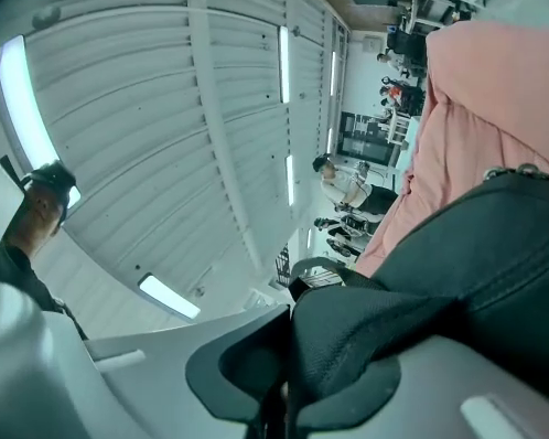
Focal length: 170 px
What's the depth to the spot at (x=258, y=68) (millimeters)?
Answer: 2207 millimeters
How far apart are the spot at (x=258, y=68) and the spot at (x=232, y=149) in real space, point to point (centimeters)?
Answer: 144.1 centimeters
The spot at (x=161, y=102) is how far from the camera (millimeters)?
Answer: 1407 millimeters
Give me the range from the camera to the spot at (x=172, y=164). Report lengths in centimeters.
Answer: 182.4 centimeters
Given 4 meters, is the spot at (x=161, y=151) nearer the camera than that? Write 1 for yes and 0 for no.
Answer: 1
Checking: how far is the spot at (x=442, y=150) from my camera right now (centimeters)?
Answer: 19.8 centimeters
